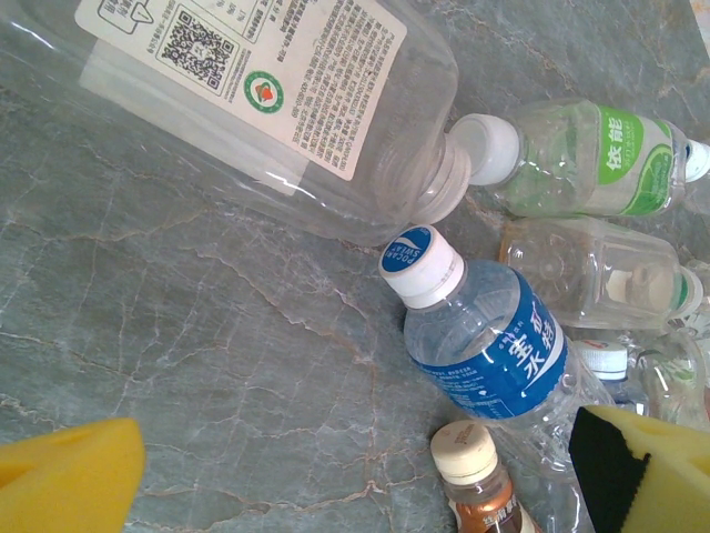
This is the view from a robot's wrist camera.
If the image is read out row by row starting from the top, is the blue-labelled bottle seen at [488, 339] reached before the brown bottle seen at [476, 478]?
Yes

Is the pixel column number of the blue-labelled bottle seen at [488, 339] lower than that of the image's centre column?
No

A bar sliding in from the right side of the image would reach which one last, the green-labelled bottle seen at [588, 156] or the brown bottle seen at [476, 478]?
The brown bottle

